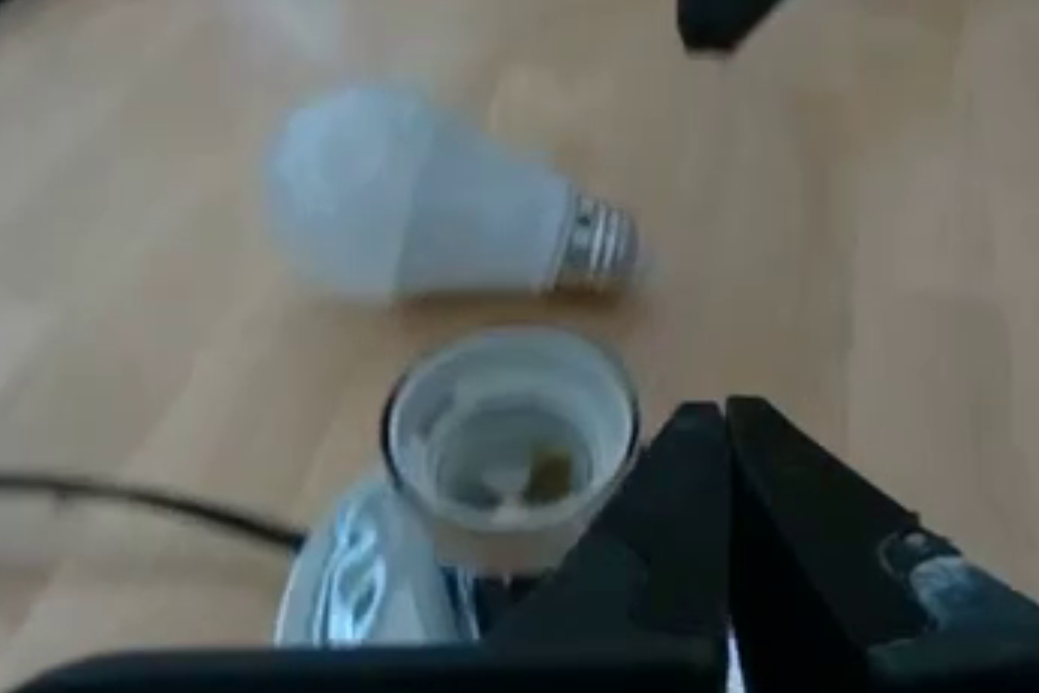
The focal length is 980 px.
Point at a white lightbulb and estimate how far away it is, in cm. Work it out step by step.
Pixel: (402, 203)
Edge pixels: (270, 197), (573, 184)
Apparent span = √((573 − 270)² + (197 − 184)²) = 303 px
True span ≈ 7.8 cm
Depth = focal length × true span ÷ apparent span = 980 × 7.8 ÷ 303 = 25.2 cm
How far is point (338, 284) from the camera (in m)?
0.252
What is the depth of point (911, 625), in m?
0.060
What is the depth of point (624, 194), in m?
0.300
